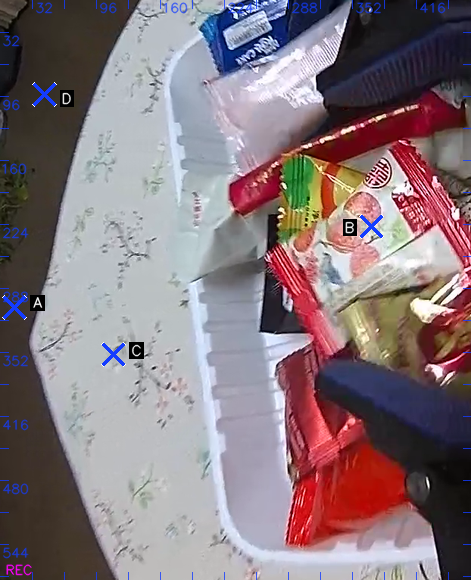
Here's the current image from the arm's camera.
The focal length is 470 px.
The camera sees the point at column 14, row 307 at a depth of 1547 millimetres.
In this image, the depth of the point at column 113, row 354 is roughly 335 millimetres.
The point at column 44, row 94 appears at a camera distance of 1650 millimetres.
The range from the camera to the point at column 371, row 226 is 166 millimetres.
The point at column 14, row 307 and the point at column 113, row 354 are 1401 millimetres apart.
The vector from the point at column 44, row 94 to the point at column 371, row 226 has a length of 1856 millimetres.
